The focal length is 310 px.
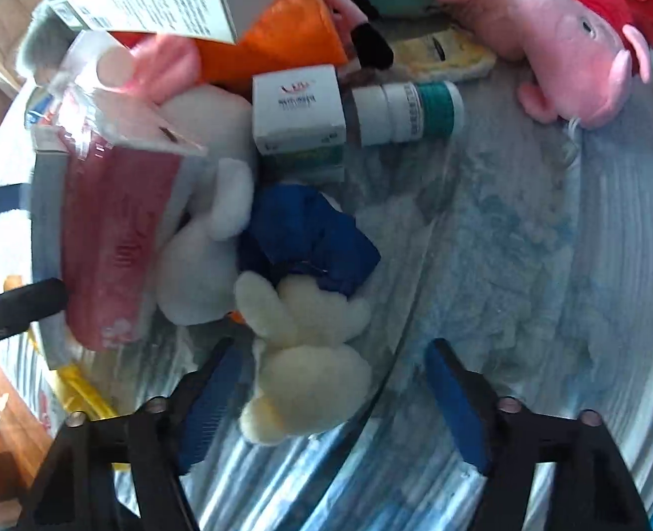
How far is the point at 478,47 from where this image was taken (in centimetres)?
16.6

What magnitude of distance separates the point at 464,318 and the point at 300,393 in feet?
0.289

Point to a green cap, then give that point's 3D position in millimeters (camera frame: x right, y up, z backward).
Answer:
(409, 110), at (43, 80, -142)

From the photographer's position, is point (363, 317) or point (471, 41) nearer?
point (363, 317)

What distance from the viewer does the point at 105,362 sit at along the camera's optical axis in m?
0.159

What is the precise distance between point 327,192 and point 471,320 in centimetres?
10.0

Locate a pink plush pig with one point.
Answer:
(574, 48)

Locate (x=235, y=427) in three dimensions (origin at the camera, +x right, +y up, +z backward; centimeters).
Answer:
(-4.9, -8.6, -14.4)

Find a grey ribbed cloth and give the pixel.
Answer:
(564, 318)

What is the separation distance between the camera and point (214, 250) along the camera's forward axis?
4.60 inches

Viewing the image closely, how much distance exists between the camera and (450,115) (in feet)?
0.461

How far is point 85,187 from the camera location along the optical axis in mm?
87

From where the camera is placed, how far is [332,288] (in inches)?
4.83

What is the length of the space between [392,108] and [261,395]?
146 mm

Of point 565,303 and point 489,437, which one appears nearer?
point 489,437

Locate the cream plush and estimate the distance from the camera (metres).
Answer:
[304, 358], 0.111 metres

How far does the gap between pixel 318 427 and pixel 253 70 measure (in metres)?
0.167

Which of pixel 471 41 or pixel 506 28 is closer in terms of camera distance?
pixel 506 28

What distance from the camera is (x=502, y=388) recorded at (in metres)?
0.131

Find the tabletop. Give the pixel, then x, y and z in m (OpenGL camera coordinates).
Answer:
[564, 293], at (0.134, -0.017, -0.136)

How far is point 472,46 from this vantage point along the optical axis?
0.167m

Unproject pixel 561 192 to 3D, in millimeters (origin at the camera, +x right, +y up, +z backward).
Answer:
(146, 45, -147)
